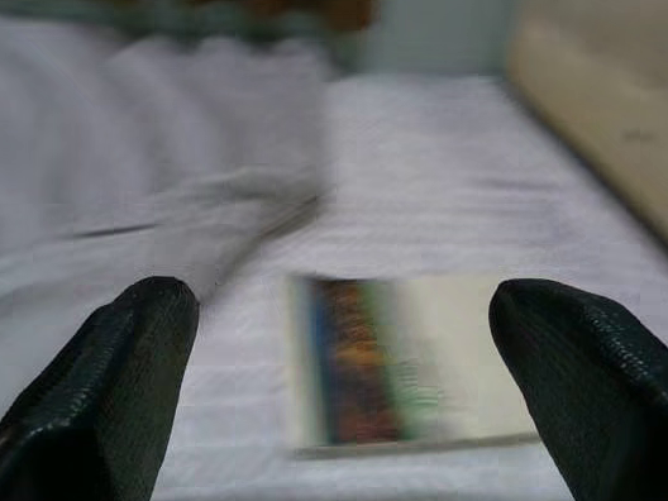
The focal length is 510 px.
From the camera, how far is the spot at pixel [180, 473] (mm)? 383 mm.
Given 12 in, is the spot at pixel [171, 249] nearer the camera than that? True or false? False.
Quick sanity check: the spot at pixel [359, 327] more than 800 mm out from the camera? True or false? False.
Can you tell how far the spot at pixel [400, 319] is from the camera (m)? 0.529 m.
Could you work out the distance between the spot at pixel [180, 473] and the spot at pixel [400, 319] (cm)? 25.6 cm.
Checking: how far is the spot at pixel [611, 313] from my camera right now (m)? 0.077 m.
